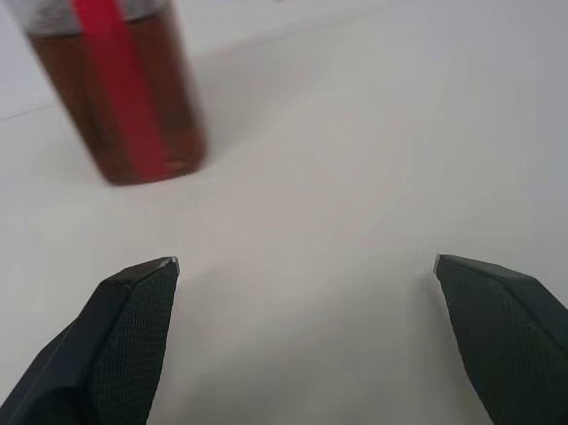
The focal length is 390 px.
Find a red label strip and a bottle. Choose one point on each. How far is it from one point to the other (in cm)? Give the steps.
Red label strip: pixel (99, 16), depth ≈ 10.6 cm
Bottle: pixel (108, 50), depth ≈ 11.2 cm
Offset in the image plane ≈ 0.7 cm
Depth offset = 11.2 − 10.6 = 0.6 cm
Distance = √(offset in the image plane² + depth offset²) = √(0.7² + 0.6²) = 0.9 cm
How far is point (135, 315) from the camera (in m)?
0.072
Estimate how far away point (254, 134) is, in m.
0.161
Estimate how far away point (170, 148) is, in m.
0.140
